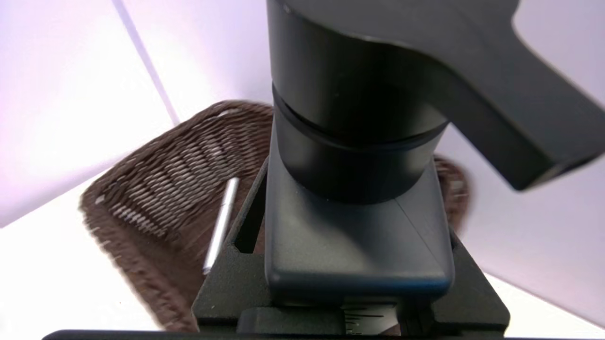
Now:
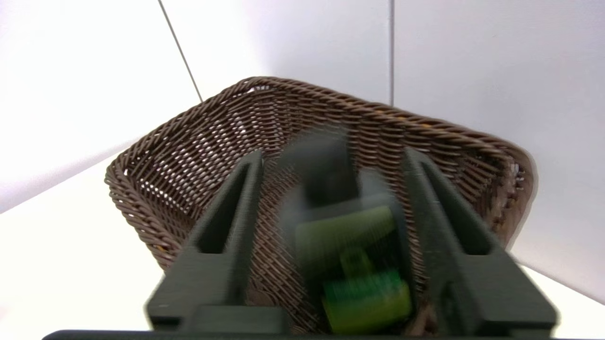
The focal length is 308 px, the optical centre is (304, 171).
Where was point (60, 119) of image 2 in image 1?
[31, 144]
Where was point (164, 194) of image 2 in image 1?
[139, 219]
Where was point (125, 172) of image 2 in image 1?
[100, 198]
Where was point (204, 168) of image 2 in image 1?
[179, 191]
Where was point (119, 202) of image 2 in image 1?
[96, 229]
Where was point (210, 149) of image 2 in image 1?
[184, 171]
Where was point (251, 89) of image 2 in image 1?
[223, 113]
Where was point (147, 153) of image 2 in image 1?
[123, 178]
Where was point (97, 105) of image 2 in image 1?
[69, 129]
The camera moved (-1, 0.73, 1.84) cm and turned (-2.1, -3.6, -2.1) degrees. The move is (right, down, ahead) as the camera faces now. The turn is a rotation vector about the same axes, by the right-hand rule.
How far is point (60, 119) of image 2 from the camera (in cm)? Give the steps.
Same point in image 1: (31, 144)
Lens distortion: small
Without the rotation = (31, 144) rotated by (2.1, 3.6, 2.1) degrees = (64, 125)
Shift in y = 125 - 119 = 6 px, too small to triangulate
Depth ≈ 44.5 cm
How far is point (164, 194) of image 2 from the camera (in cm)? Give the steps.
Same point in image 1: (139, 219)
Lens distortion: small
Without the rotation = (139, 219) rotated by (2.1, 3.6, 2.1) degrees = (162, 201)
Shift in y = 201 - 194 = 7 px, too small to triangulate
Depth ≈ 30.2 cm
